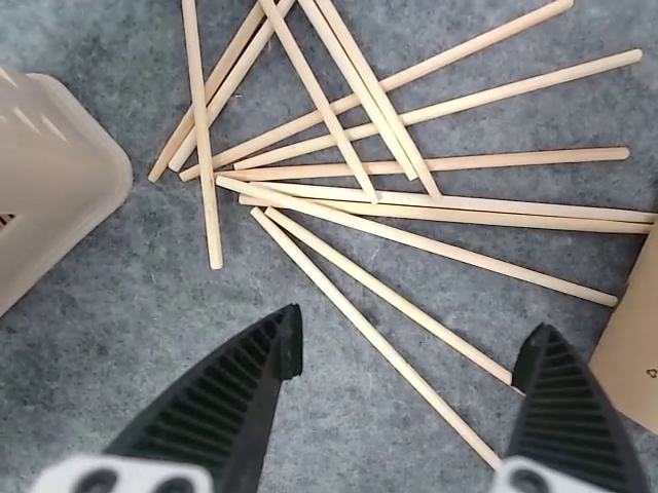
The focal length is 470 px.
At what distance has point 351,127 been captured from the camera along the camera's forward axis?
0.699 feet

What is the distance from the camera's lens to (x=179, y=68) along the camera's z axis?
0.21 metres

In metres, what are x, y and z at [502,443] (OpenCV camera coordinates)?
(0.083, 0.094, 0.220)

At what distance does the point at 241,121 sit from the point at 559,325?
0.571 ft

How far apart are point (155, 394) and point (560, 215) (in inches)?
8.06

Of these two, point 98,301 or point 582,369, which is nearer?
point 582,369

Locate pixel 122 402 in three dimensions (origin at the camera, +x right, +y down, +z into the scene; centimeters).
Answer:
(-9.6, 7.6, 22.2)

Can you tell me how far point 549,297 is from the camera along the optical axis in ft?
0.71

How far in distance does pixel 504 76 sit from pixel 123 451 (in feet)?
0.68

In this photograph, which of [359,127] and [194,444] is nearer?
[194,444]

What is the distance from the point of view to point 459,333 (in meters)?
0.22

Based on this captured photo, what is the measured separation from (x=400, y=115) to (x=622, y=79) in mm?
102

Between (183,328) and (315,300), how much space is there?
6.3 cm

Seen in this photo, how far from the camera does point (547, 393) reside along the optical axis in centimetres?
9.7

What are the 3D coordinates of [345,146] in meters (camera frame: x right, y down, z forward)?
(0.009, -0.043, 0.208)

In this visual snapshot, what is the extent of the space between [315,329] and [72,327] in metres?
0.11

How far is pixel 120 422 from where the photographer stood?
0.732ft

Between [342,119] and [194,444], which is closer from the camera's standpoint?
[194,444]

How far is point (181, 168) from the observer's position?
215 mm

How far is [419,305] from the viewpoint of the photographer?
0.22 m

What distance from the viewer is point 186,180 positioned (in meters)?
0.21
